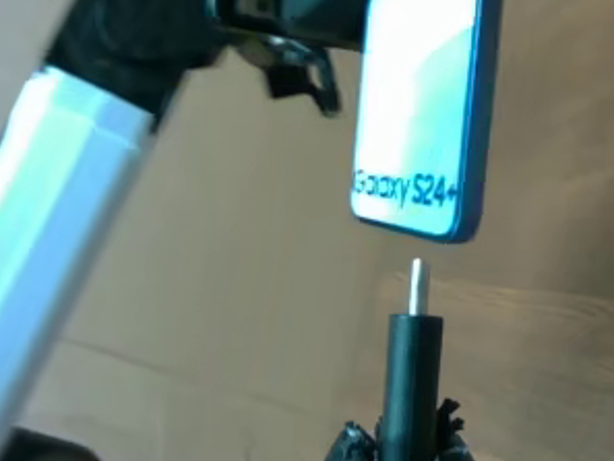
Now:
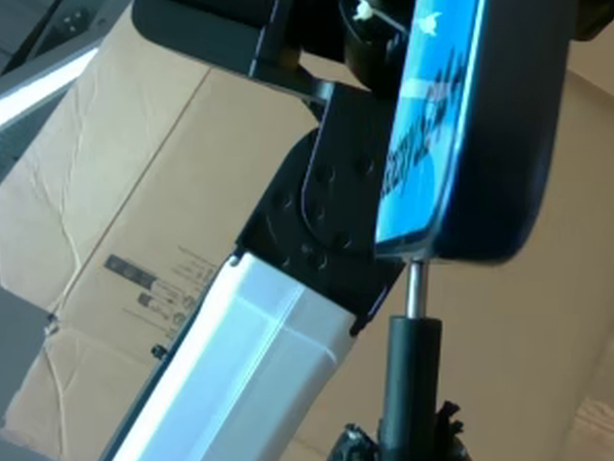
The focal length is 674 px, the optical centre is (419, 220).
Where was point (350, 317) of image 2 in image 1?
[149, 116]
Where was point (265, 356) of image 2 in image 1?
[63, 160]
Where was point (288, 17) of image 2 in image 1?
moved
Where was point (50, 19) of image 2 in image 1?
out of view
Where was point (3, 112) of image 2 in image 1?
out of view
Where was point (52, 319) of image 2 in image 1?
out of view
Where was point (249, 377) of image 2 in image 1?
[48, 182]
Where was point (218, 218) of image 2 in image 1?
out of view
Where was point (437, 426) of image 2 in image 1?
on the gripper
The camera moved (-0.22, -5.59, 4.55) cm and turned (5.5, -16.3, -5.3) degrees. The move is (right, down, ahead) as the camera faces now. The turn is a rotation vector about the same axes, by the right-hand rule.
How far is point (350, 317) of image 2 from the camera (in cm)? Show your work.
Same point in image 1: (149, 116)
Lens distortion: small
With the camera's turn undone = (149, 116) rotated by (-5.5, 16.3, 5.3) degrees = (362, 172)
Shift in y = 172 − 317 = -145 px
Pixels from centre = 172 − 220 = -48 px
Depth = (focal length × move down − pixels from centre × move ahead) / shift = (674 × (-5.59) − (-48) × 4.55) / (-145) = (-3767.66 − (-218.4)) / (-145) = -3549.26 / (-145) = 24.5 cm
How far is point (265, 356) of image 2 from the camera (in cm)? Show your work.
Same point in image 1: (63, 160)
Lens distortion: small
With the camera's turn undone = (63, 160) rotated by (-5.5, 16.3, 5.3) degrees = (286, 207)
Shift in y = 207 − 356 = -149 px
Pixels from centre = 207 − 220 = -13 px
Depth = (focal length × move down − pixels from centre × move ahead) / shift = (674 × (-5.59) − (-13) × 4.55) / (-149) = (-3767.66 − (-59.15)) / (-149) = -3708.51 / (-149) = 24.9 cm
